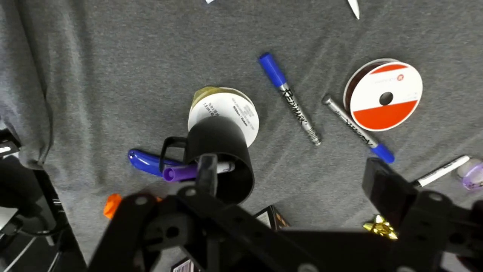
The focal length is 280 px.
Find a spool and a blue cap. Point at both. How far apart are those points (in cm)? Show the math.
Spool: pixel (383, 91), depth ~ 39.3 cm
Blue cap: pixel (267, 61), depth ~ 37.0 cm
Gap across the image ~ 17.1 cm
Depth gap = 39.3 - 37.0 = 2.3 cm
Total distance = sqrt(gap across the image**2 + depth gap**2) = sqrt(17.1**2 + 2.3**2) = 17.3 cm
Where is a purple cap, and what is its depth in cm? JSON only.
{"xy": [178, 173], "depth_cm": 26.9}
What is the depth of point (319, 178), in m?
0.484
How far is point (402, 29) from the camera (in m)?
0.377
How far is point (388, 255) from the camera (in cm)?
7.6
